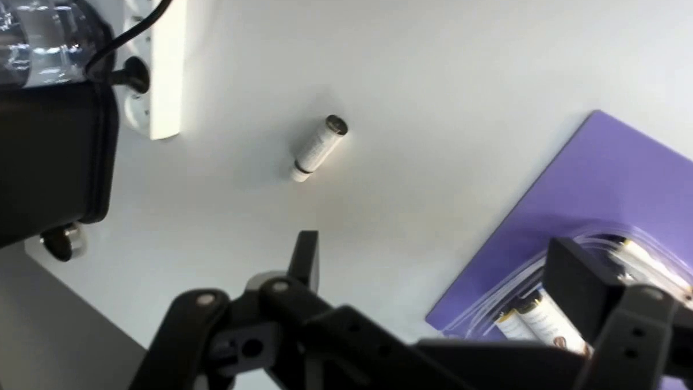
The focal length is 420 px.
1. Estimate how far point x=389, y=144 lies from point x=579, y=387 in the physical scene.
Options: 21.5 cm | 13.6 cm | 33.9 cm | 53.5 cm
33.9 cm
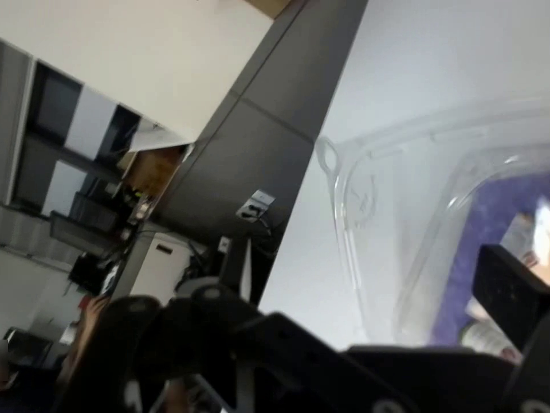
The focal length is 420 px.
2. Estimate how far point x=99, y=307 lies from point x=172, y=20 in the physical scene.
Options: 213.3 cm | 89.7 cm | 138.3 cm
138.3 cm
